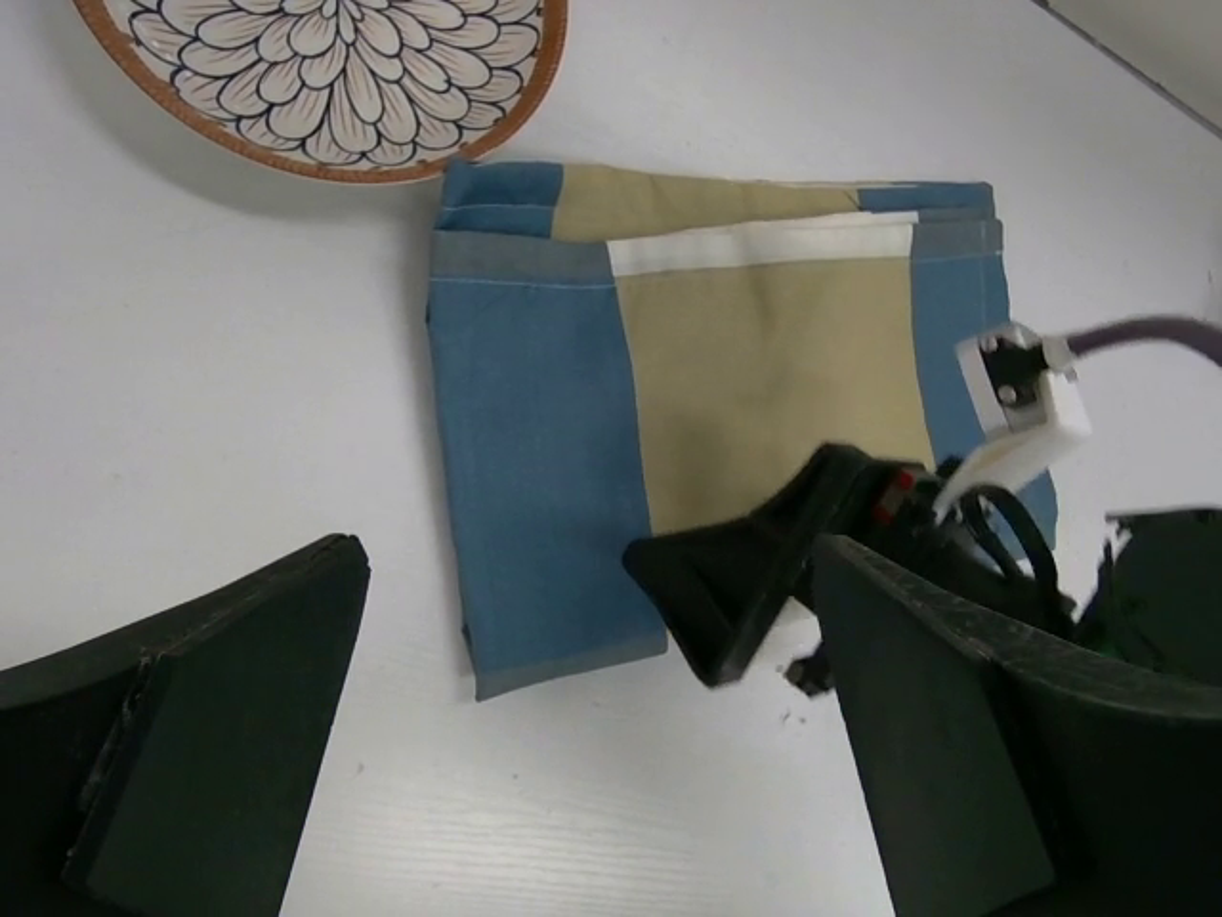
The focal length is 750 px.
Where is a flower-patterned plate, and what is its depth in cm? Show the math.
Position in the image: (340, 90)
Edge pixels: (147, 91), (545, 91)
Size in pixels = 545 − 147 = 398 px
Real size ≈ 16.1 cm
Depth = focal length × real size ÷ size in pixels = 750 × 16.1 ÷ 398 = 30.3 cm
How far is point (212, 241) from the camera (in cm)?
31.9
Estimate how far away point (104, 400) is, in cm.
30.1
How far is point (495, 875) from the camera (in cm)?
34.6
